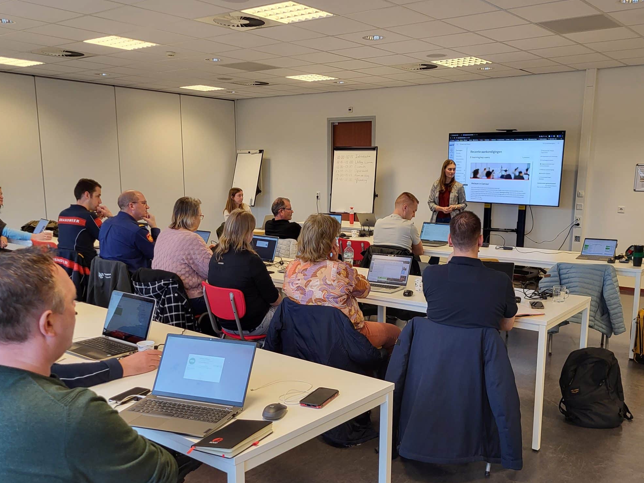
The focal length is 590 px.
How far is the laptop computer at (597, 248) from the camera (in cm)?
549.6
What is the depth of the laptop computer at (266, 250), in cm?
546.9
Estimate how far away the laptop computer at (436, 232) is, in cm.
662.1
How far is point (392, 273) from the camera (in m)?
4.184
